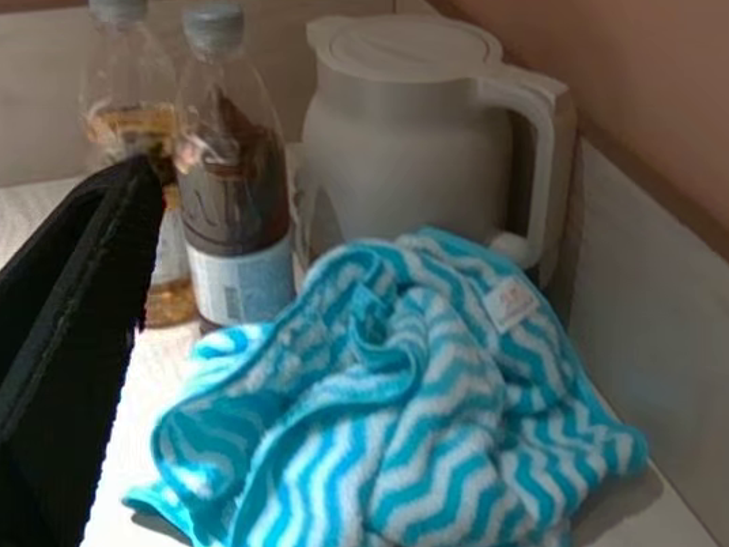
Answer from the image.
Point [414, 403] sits 445 mm from the camera.
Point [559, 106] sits 492 mm from the camera.
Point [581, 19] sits 521 mm from the camera.
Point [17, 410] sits 82 mm from the camera.
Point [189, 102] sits 500 mm from the camera.
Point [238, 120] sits 500 mm from the camera.
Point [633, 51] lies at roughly 479 mm from the camera.
